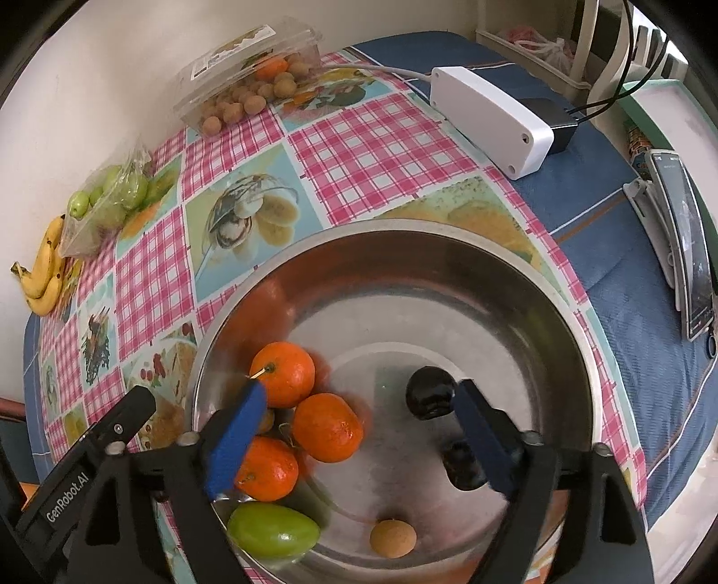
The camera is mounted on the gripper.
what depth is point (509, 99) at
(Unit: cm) 13.9
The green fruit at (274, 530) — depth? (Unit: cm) 10.6
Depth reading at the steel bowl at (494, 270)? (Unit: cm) 13.1
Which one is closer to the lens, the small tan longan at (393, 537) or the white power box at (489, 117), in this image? small tan longan
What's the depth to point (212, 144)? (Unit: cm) 25.5
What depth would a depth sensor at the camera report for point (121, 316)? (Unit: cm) 21.2
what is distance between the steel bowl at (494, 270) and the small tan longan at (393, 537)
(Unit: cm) 15.5
